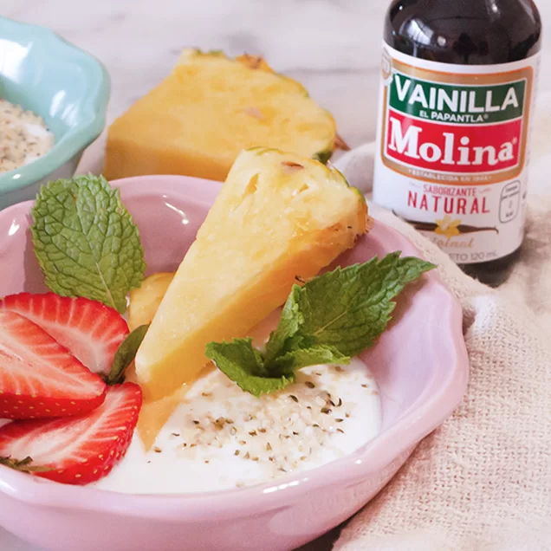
1. For the white label located at (457,152), is its width over 20 mm? Answer yes or no.
Yes
2. Measure longest side of the mint sprig located at (321,323). Answer in mm.
64
3. Tell me the distance between the white label located at (457,152) and the mint sprig located at (321,323). Answer in mm.
71
